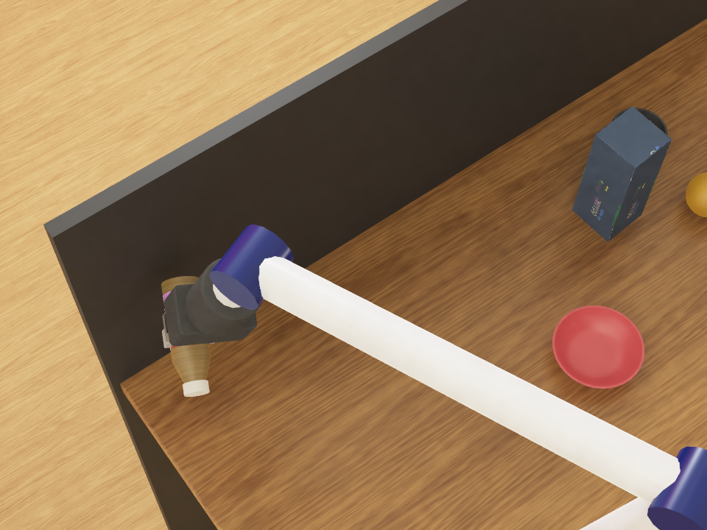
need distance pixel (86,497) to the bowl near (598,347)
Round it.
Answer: Around 1.2 meters.
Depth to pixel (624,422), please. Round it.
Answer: Around 1.6 meters.
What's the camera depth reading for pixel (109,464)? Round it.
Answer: Around 2.4 meters.
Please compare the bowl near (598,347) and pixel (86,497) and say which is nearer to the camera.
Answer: The bowl near (598,347).
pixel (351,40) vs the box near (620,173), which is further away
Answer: Pixel (351,40).
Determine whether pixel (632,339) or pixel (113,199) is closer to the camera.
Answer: Pixel (113,199).
